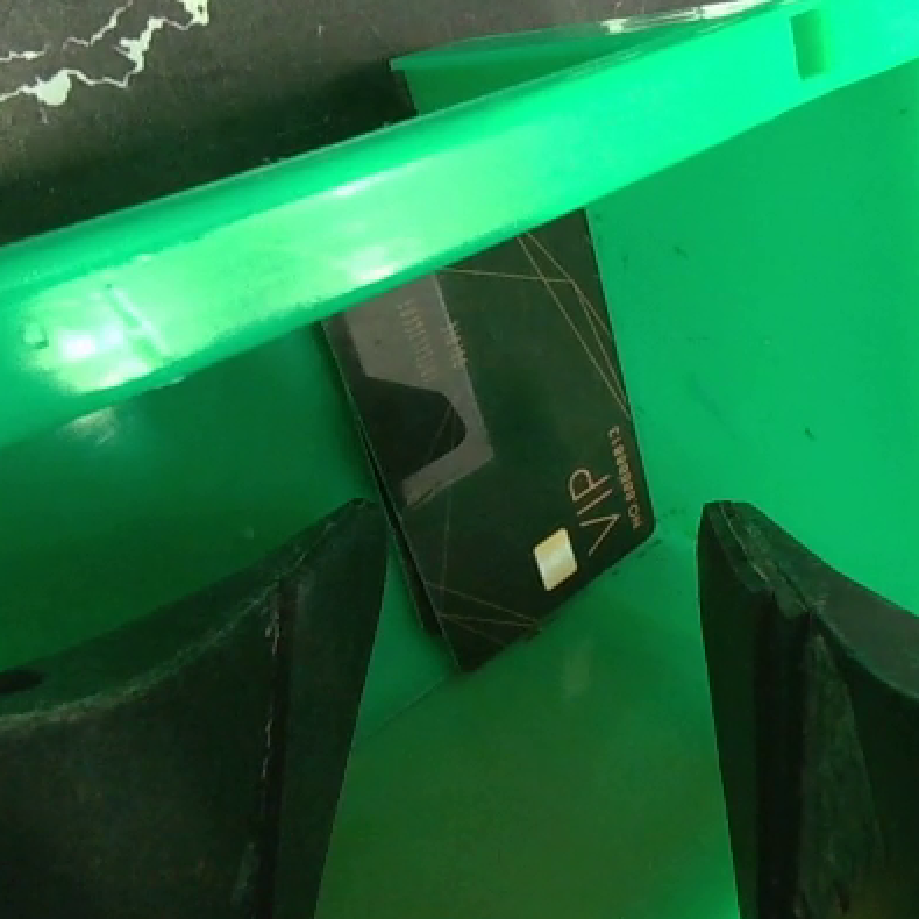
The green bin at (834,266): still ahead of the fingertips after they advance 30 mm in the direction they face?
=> No.
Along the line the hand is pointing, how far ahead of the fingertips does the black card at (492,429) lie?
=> About 0.023 m along the axis.
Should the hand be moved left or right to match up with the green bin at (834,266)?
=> Right, as far as I can tell.
